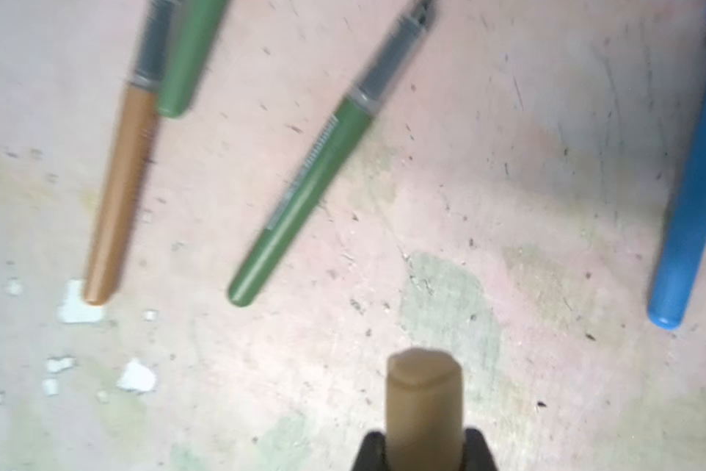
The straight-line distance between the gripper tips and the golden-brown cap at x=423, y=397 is 2 centimeters.
